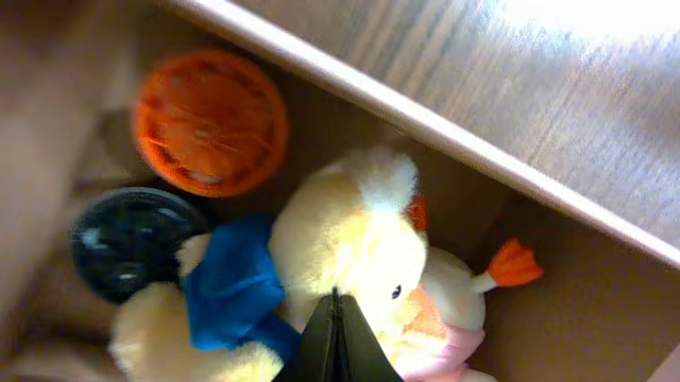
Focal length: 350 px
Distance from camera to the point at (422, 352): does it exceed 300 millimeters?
No.
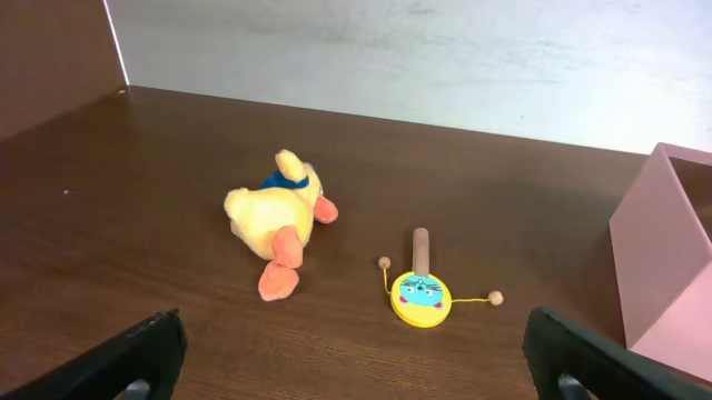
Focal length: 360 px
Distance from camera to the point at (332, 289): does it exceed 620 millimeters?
No.
